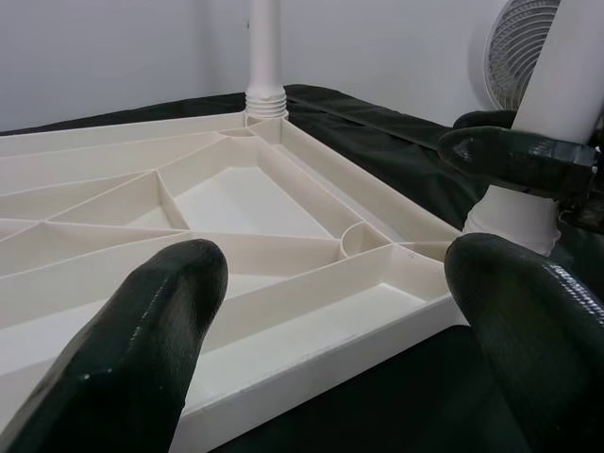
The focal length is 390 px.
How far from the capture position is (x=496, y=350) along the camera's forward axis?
82 millimetres

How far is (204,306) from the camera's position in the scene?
0.09 metres

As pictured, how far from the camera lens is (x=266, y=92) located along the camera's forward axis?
0.42m

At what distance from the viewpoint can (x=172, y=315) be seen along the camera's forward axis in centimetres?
7.0

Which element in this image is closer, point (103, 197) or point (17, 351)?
point (17, 351)

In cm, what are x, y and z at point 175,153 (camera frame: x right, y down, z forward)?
(-12.8, -6.7, 35.7)

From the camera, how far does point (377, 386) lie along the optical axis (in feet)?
0.62

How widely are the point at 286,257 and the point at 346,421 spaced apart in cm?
10.5

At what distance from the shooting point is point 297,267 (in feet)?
0.81

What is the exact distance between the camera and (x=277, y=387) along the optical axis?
15.8 cm

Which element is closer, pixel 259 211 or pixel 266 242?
pixel 266 242

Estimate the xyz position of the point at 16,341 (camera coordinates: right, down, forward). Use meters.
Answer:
(-0.145, 0.057, 0.185)

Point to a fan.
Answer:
[519,46]

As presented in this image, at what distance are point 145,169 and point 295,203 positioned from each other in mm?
140

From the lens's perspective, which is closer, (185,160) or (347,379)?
(347,379)

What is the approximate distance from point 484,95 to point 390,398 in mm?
777

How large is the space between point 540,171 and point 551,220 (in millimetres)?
45

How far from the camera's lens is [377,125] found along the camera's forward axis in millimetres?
516
